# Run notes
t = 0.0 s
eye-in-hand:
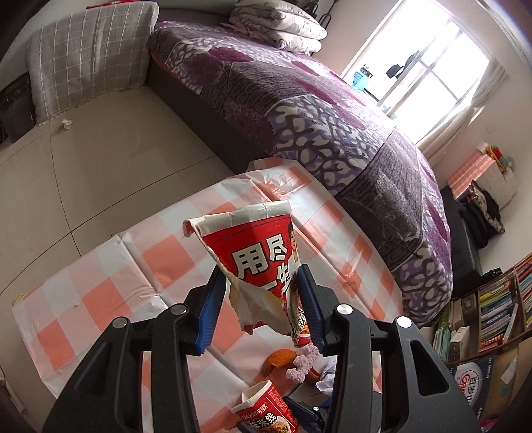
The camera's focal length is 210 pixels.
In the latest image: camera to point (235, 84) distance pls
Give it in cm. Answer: 51.3 centimetres
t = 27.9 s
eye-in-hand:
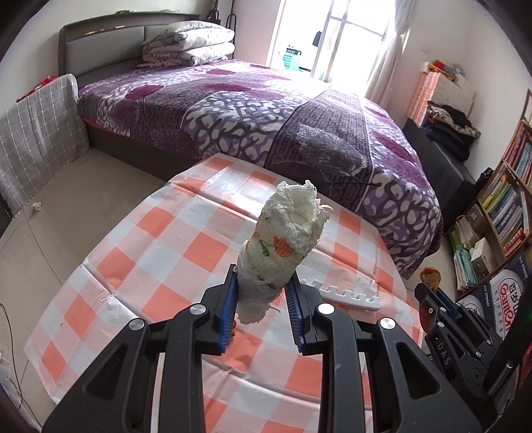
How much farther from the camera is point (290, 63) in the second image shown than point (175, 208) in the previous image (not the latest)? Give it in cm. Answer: 293.0 centimetres
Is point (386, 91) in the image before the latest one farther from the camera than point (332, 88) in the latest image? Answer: yes
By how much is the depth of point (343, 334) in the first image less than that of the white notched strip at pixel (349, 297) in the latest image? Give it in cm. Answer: 22.6 centimetres
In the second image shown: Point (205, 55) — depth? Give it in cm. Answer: 111.4 centimetres
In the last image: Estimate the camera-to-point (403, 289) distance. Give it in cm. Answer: 36.2 centimetres
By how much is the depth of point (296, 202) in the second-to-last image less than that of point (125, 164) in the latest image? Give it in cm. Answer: 40.6 centimetres
